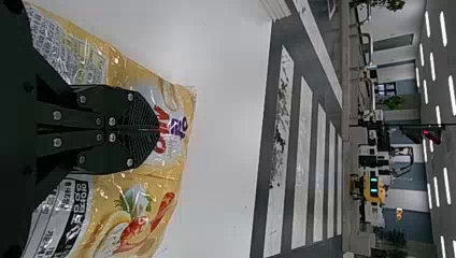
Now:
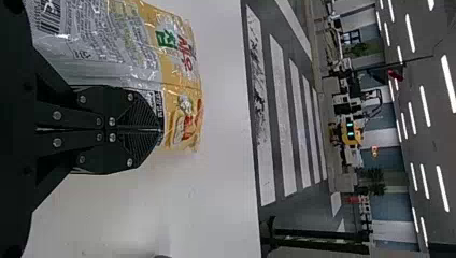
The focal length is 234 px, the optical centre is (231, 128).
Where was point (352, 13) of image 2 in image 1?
[390, 65]
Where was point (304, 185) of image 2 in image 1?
[315, 239]
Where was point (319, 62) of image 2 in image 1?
[350, 110]
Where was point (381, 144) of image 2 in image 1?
[407, 206]
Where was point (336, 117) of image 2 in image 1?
[359, 169]
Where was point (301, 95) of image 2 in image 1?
[325, 141]
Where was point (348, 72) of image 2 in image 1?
[379, 124]
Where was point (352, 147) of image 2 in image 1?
[373, 204]
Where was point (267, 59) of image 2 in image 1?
[295, 101]
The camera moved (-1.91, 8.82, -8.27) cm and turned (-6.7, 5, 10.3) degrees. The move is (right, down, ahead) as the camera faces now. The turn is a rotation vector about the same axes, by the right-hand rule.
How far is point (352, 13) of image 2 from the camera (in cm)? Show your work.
Match in image 1: (390, 65)
Lens distortion: small
Without the rotation = (390, 65) rotated by (6.7, -5, -10.3) degrees = (352, 13)
Shift in x = 352 - 352 = 0 px, too small to triangulate
Depth ≈ 1088.8 cm
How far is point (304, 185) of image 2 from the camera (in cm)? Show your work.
Match in image 1: (315, 239)
Lens distortion: small
Without the rotation = (315, 239) rotated by (6.7, -5, -10.3) degrees = (304, 191)
Shift in y = 191 - 185 = 6 px, too small to triangulate
Depth ≈ 382.3 cm
